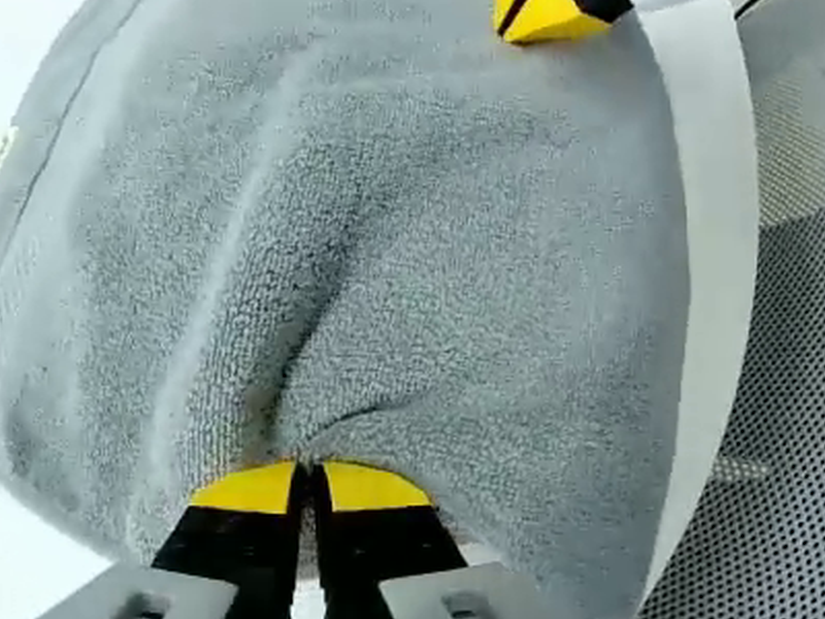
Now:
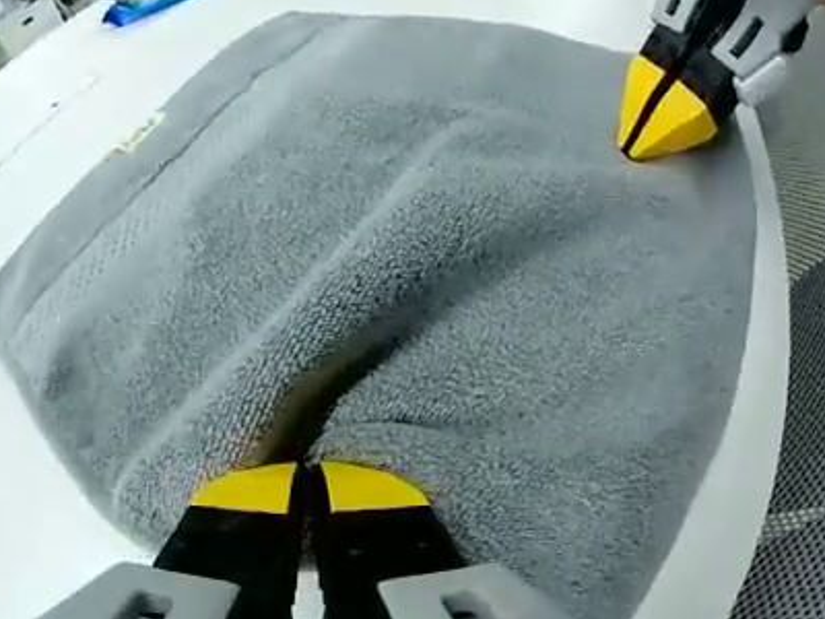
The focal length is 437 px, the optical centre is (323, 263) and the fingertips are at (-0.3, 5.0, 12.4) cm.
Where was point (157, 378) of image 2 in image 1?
[104, 417]
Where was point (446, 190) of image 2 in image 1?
[329, 140]
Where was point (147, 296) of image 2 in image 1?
[62, 333]
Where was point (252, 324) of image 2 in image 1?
[172, 332]
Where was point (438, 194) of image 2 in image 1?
[322, 149]
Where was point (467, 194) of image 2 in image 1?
[352, 139]
